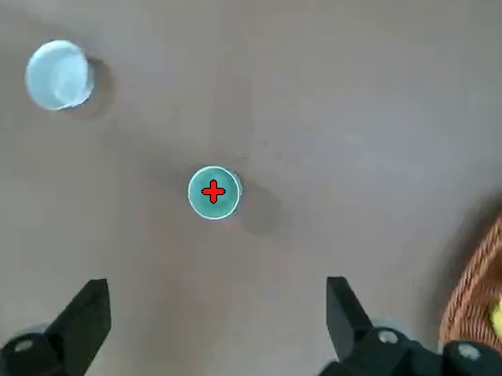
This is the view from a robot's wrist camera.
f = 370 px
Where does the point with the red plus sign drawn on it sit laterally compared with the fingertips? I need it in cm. 3.8 cm left
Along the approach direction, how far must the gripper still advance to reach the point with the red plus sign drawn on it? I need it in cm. 43.9 cm
